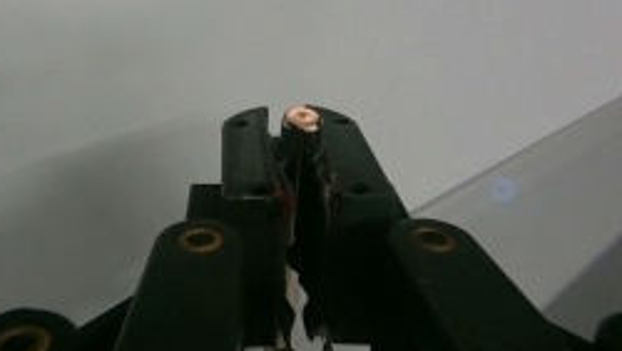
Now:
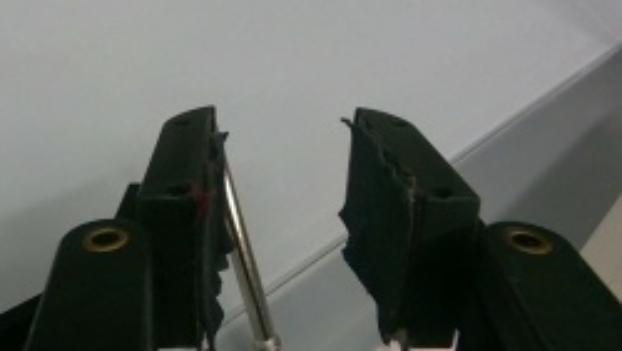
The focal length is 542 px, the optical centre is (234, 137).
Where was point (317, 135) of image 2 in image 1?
[358, 91]
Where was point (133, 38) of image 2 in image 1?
out of view
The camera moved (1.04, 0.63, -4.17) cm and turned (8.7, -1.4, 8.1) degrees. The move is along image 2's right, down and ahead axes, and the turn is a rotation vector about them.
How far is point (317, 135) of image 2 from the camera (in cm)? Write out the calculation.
Same point in image 1: (358, 91)
Lens distortion: small
With the camera's turn undone = (358, 91) rotated by (-8.7, 1.4, -8.1) degrees = (370, 155)
Disparity in x = 370 - 317 = 53 px
Pixels from centre = 370 - 234 = 136 px
Depth = (focal length * move right - pixels from centre * move ahead) / disparity = (542 * 1.04 - 136 * (-4.17)) / 53 = (563.68 - (-567.12)) / 53 = 1130.8 / 53 = 21.3 cm
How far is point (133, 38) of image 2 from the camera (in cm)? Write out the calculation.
Same point in image 1: out of view, so can't triangulate
Depth ≈ 21.8 cm
